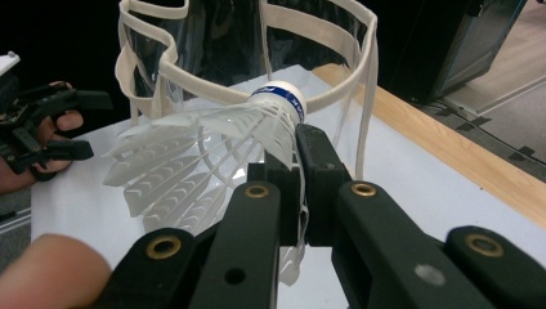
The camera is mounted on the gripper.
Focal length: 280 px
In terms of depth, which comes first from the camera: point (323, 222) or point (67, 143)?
Point (323, 222)
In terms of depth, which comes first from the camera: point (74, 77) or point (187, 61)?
Point (187, 61)
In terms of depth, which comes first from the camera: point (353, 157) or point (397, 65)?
Point (353, 157)
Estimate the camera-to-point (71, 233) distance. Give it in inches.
13 inches
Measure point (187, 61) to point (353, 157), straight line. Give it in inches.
10 inches
